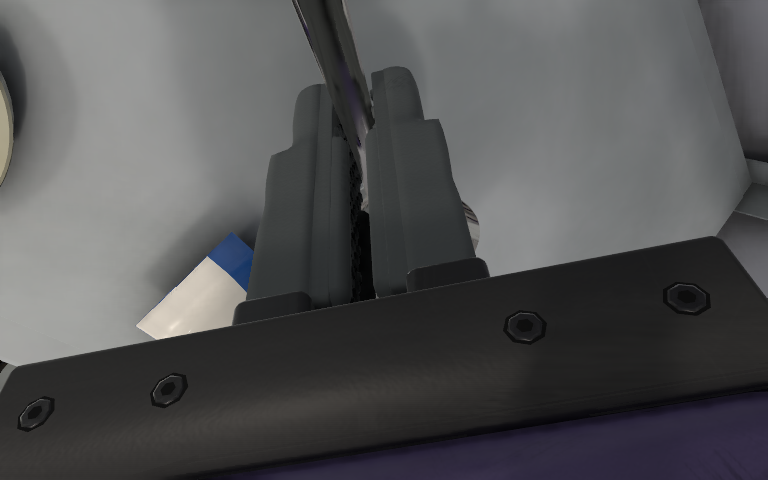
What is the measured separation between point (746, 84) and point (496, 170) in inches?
10.72

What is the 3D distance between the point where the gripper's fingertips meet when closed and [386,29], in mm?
122

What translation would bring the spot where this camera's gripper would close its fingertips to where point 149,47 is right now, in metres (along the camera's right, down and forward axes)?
(-0.082, -0.039, 0.054)

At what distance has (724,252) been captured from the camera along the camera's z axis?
6.4 centimetres

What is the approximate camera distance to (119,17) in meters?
0.20

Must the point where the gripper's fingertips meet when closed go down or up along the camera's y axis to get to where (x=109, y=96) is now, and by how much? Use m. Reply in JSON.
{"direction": "up", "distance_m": 0.021}

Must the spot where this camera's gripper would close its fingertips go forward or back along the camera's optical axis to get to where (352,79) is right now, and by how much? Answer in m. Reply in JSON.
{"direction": "back", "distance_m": 0.027}

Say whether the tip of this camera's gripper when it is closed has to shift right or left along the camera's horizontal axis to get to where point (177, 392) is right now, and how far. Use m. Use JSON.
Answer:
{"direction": "left", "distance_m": 0.020}

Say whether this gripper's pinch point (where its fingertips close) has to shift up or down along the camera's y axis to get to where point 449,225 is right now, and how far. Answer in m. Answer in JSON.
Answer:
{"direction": "down", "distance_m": 0.030}

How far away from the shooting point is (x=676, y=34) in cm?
37.0

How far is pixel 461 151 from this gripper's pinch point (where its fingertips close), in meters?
0.16

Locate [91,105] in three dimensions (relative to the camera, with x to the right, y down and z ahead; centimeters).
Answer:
(-10.7, -4.9, 20.0)

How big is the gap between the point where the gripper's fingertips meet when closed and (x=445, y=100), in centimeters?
14.6

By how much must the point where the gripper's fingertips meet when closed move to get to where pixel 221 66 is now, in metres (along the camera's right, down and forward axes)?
(-0.060, -0.037, 0.070)

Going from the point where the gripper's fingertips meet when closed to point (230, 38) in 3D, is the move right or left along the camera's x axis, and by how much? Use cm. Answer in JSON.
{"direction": "left", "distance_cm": 5.6}

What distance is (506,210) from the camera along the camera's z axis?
1.107 feet

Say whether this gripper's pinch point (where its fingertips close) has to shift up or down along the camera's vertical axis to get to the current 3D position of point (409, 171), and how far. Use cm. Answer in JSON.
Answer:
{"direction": "down", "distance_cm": 1.9}

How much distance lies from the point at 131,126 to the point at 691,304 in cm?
20.5

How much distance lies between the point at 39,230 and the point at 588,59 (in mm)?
303

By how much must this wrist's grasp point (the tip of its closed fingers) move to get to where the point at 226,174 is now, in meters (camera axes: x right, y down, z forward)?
(-0.063, 0.004, 0.086)
